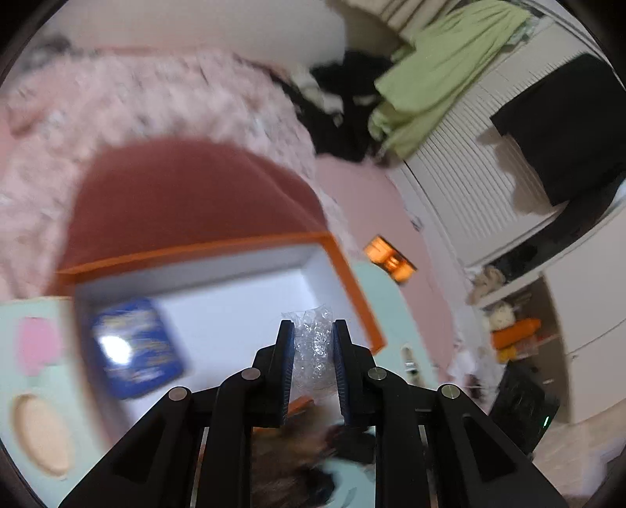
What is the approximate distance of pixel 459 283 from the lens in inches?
30.79

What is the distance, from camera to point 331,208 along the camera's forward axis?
57.2cm

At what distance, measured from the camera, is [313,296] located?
0.264 metres

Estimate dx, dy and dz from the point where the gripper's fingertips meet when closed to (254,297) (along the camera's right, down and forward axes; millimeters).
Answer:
(-58, -3, 104)

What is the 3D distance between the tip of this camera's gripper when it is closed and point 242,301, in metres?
0.117

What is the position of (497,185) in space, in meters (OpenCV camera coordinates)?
(0.658, -0.284, 0.638)

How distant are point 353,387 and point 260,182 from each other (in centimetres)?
24.7

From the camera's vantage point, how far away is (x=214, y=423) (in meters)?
0.052

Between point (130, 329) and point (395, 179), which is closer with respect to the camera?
point (130, 329)

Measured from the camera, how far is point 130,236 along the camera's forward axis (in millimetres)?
155

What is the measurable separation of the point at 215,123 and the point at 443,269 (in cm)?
87.4

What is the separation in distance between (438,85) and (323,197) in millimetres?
668

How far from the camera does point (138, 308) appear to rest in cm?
14.8

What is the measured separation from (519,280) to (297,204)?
78.6cm

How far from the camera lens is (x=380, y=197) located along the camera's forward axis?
2.777ft

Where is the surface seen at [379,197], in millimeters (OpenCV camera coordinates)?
(243, -248, 838)

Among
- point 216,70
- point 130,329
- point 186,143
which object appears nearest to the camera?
point 130,329

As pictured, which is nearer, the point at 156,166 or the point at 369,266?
the point at 156,166

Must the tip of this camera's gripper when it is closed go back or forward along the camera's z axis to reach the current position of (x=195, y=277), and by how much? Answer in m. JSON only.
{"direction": "forward", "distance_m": 0.065}

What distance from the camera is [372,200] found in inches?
31.32

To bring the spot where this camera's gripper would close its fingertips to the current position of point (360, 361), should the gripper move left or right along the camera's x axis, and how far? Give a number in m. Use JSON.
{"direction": "right", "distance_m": 0.019}

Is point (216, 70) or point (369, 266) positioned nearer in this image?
point (369, 266)

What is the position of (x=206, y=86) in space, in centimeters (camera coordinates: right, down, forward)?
(-22.0, -36.9, 35.9)

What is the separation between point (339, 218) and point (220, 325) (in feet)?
1.409

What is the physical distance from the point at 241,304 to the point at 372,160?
97.4 cm

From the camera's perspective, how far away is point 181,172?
0.667 feet

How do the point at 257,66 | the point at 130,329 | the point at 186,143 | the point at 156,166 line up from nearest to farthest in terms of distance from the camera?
the point at 130,329
the point at 156,166
the point at 186,143
the point at 257,66
